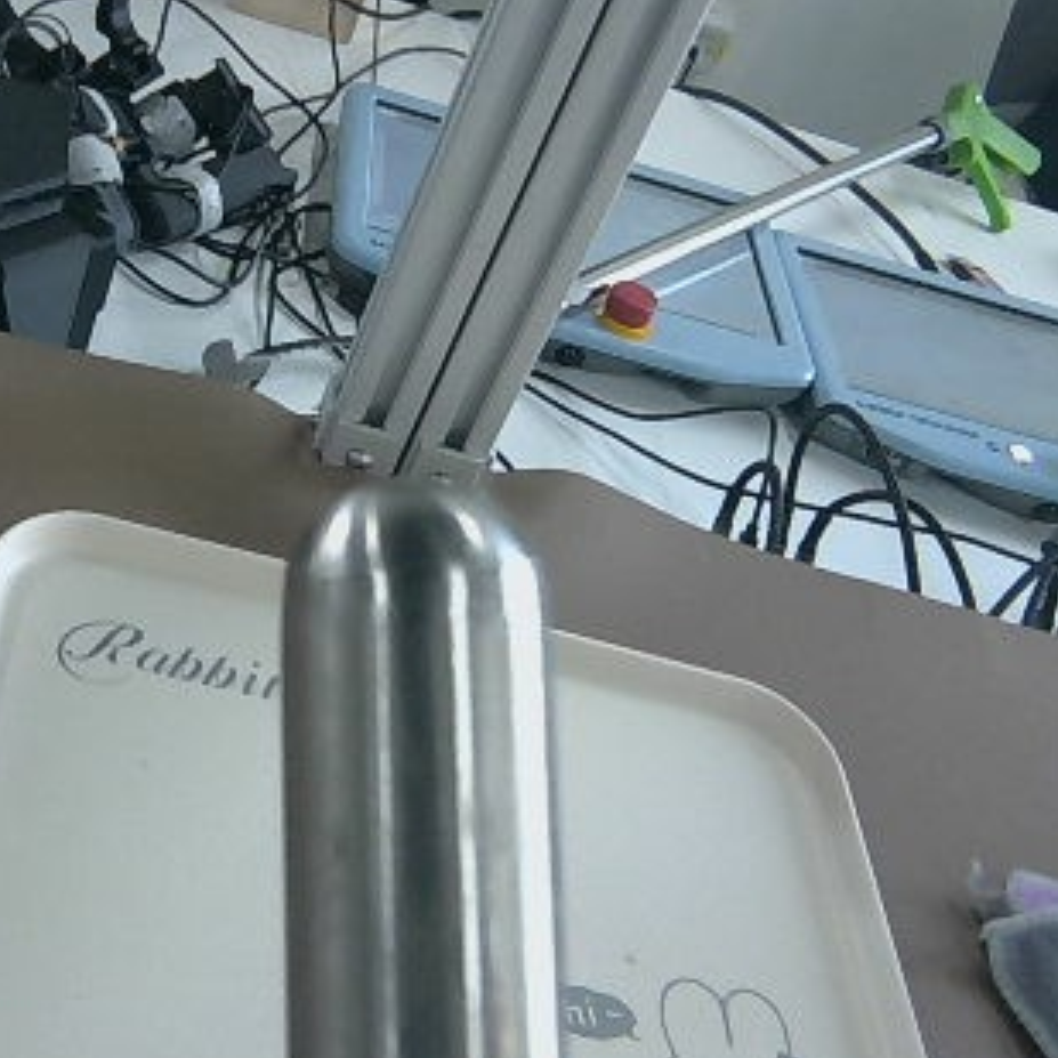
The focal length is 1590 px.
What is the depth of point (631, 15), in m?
0.507
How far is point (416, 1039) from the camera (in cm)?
10.3
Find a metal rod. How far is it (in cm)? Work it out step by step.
Pixel: (416, 686)
Opposite edges: (289, 850), (549, 848)
Span in the image = √((549 - 289)² + (850 - 848)²) = 260 px
True span ≈ 1.8 cm
Depth = focal length × true span / span in the image = 1590 × 1.8 / 260 = 11.0 cm
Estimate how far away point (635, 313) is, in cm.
91.1
